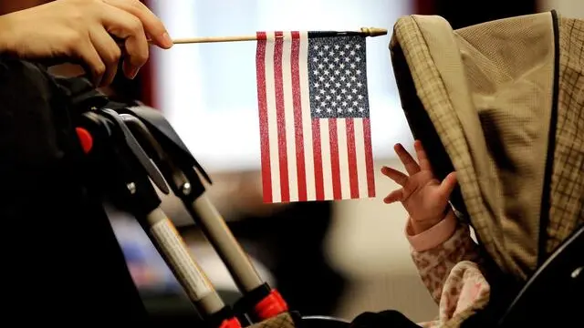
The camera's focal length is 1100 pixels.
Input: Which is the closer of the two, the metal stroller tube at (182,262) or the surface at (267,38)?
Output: The metal stroller tube at (182,262).
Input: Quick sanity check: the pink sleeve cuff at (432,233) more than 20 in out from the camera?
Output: Yes.
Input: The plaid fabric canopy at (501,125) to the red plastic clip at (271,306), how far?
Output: 26.1 cm.
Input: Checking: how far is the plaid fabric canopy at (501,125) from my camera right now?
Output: 95.9 cm.
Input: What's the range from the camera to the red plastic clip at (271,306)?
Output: 99.0 cm.
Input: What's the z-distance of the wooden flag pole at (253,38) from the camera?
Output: 108.5 cm.
